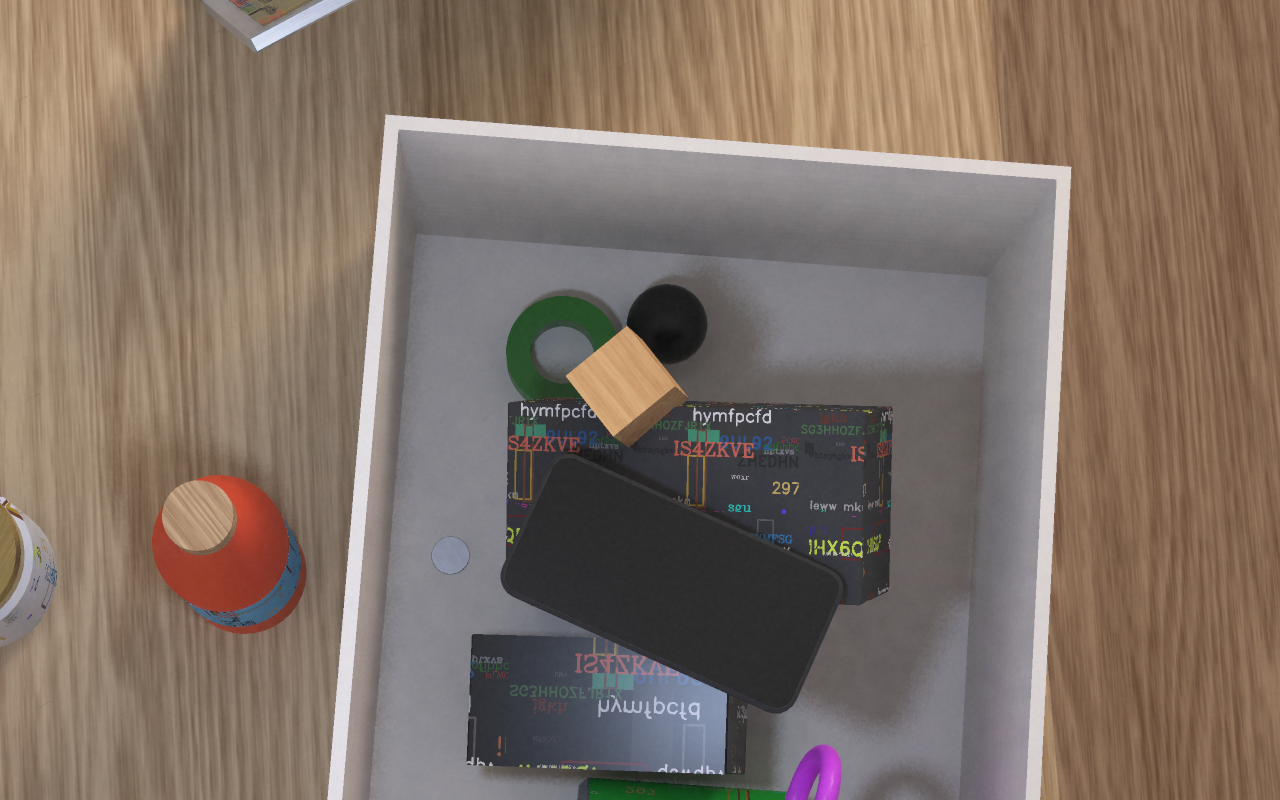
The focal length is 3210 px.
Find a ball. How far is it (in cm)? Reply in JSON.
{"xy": [669, 322], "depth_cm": 156.6}
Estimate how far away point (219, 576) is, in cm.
141.4
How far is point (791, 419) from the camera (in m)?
1.440
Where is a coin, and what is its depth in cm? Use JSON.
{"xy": [450, 555], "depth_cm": 158.2}
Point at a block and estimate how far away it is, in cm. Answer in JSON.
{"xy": [626, 386], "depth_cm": 142.9}
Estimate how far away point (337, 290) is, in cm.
160.6
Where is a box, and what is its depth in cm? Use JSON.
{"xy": [595, 709], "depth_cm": 149.2}
